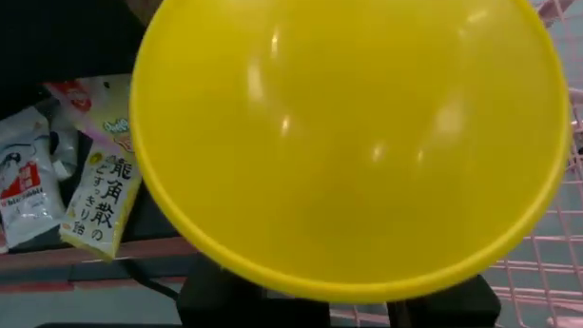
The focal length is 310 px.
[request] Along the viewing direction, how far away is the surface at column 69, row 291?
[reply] I'd estimate 1.056 metres.
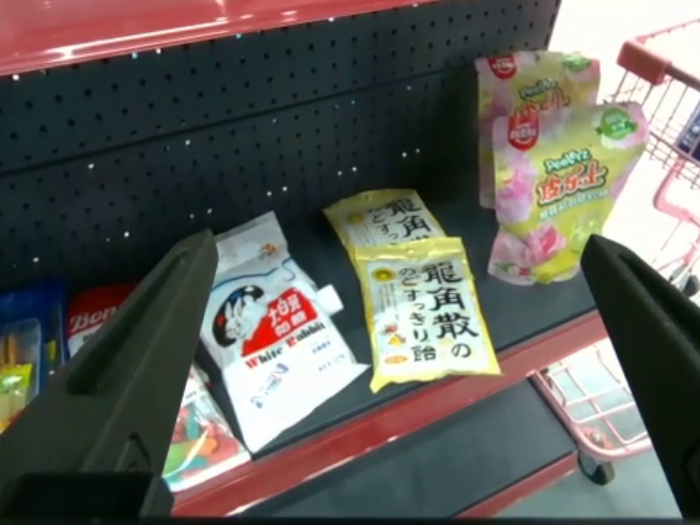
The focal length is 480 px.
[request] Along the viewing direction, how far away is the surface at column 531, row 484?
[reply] I'd estimate 0.823 metres.
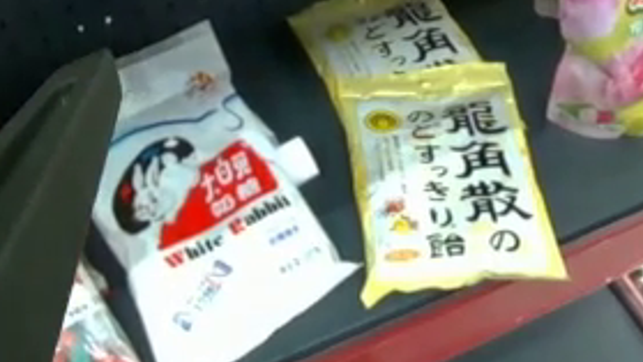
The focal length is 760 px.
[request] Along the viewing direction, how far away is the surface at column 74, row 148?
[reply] I'd estimate 0.112 metres.
